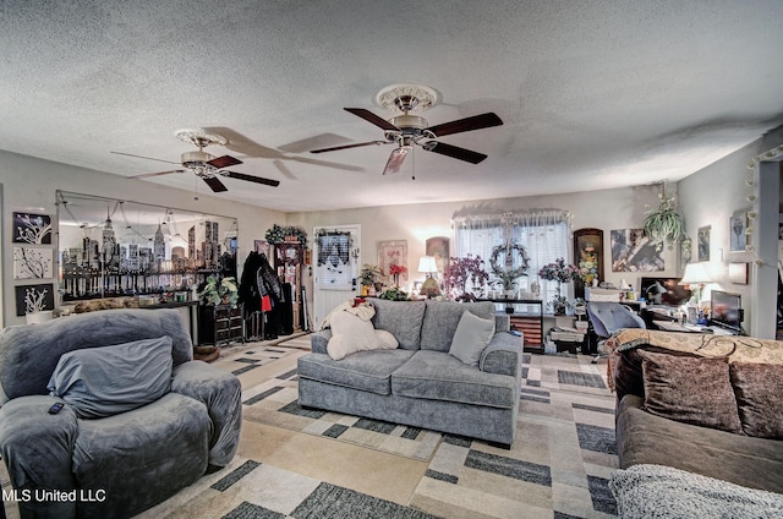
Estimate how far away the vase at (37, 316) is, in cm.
315.0
